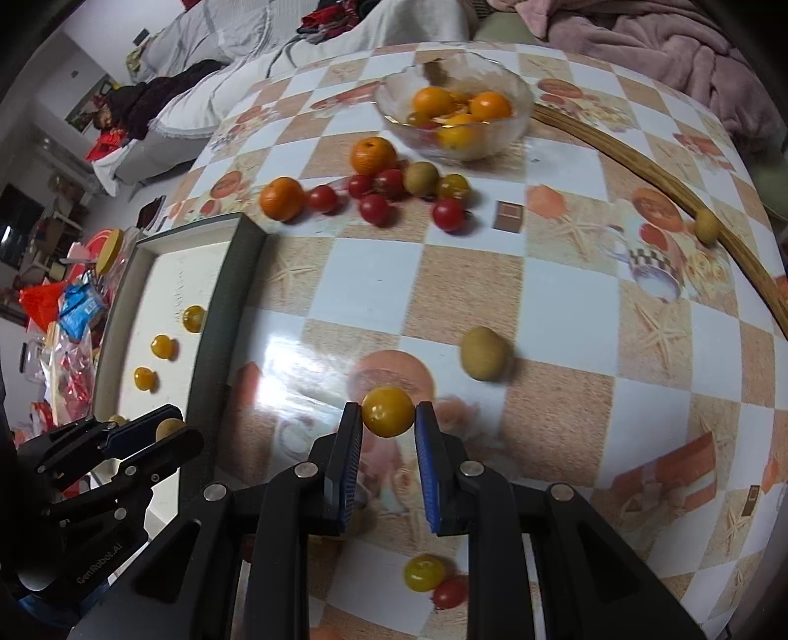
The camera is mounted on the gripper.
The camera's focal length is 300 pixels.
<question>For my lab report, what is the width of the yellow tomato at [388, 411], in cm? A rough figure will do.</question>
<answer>Approx. 2cm</answer>
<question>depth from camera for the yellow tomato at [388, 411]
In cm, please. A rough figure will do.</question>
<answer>Approx. 11cm</answer>
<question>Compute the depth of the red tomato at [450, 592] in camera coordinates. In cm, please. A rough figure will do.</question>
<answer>Approx. 12cm</answer>
